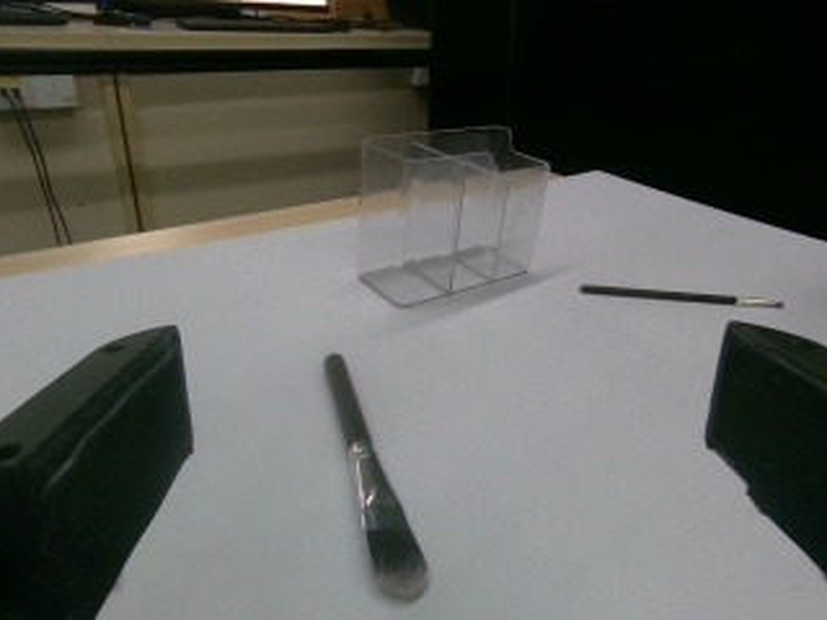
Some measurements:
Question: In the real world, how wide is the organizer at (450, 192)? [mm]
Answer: Side to side, the width of the organizer at (450, 192) is about 131 millimeters.

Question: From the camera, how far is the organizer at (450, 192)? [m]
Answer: The organizer at (450, 192) is at a depth of 0.351 meters.

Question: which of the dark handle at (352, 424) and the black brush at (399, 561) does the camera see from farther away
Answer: Of the dark handle at (352, 424) and the black brush at (399, 561), the one sitting further away is the dark handle.

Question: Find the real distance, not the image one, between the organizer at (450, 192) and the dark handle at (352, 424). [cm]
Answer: The organizer at (450, 192) and the dark handle at (352, 424) sit about 16.6 centimeters from each other.

